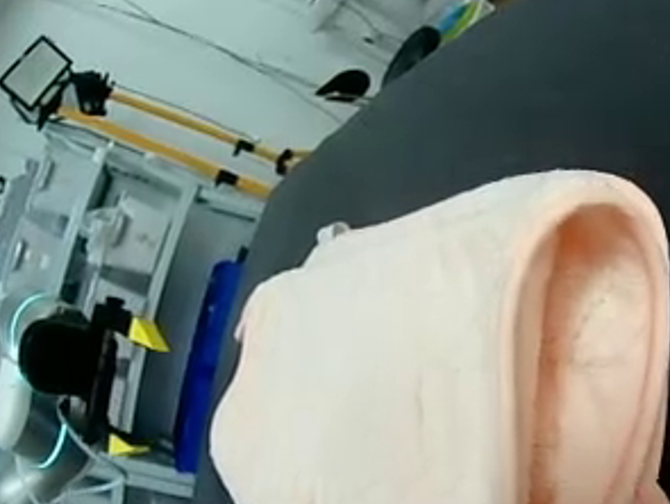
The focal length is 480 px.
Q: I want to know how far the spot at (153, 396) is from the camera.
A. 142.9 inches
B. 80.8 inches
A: B
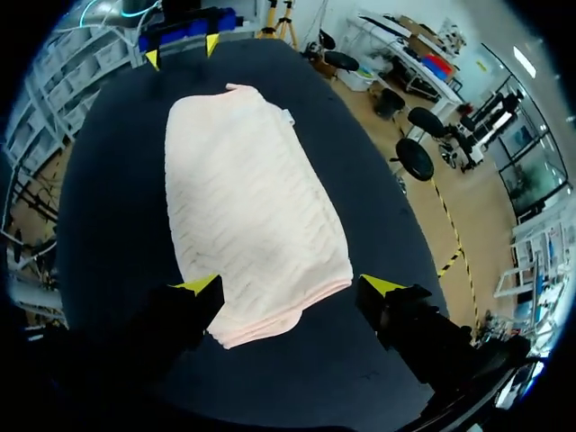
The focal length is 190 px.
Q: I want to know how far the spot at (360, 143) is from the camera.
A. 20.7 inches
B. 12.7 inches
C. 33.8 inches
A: B
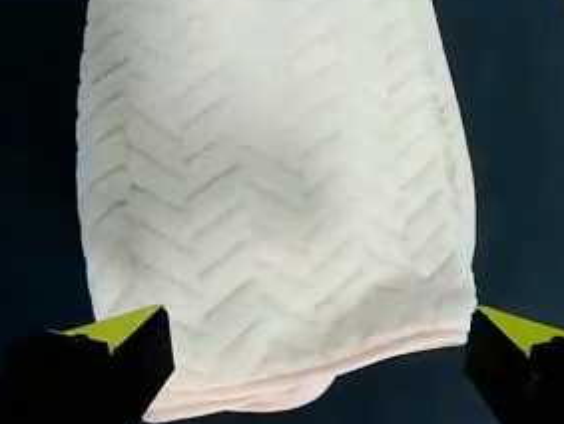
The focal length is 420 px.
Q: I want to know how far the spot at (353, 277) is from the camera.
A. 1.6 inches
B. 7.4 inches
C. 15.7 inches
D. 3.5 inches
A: B
